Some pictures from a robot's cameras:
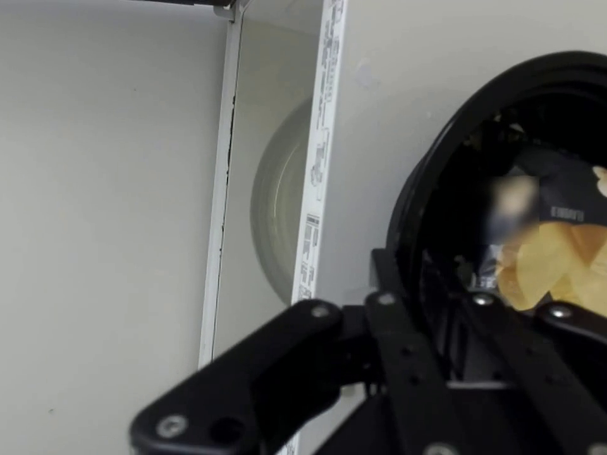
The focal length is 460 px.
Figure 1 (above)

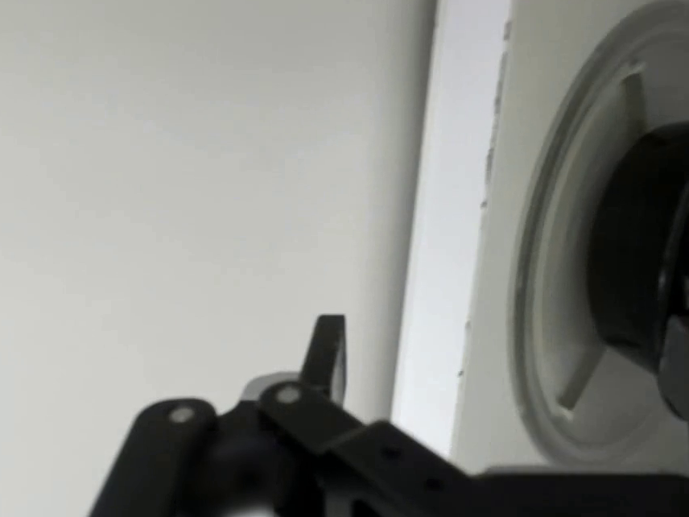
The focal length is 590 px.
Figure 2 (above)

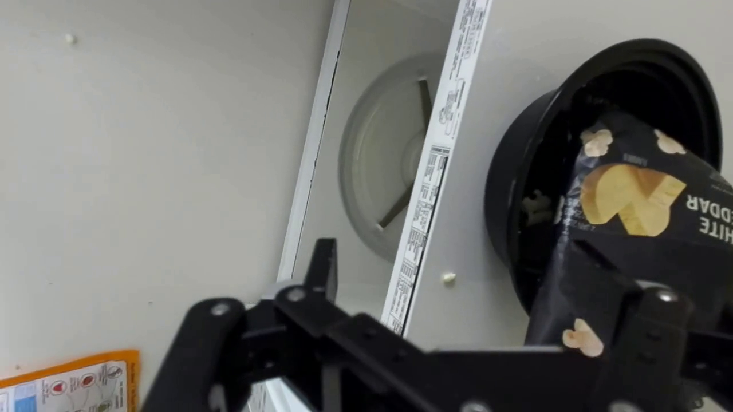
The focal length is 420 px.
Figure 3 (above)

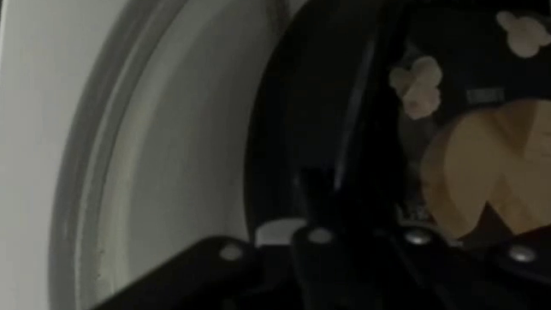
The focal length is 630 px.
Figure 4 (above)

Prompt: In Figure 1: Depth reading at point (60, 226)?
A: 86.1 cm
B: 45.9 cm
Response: B

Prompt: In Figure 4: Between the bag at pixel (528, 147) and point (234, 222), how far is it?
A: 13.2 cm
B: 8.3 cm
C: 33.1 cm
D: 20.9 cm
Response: A

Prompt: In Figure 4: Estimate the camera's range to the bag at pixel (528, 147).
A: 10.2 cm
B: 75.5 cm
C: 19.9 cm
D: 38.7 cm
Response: C

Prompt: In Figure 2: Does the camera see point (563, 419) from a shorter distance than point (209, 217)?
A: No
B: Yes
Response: A

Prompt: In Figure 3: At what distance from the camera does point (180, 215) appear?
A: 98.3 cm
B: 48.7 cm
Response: B

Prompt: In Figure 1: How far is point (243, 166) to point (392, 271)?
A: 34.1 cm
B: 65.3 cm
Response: A

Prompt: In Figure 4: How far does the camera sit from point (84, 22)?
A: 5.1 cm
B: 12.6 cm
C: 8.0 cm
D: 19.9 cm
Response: D

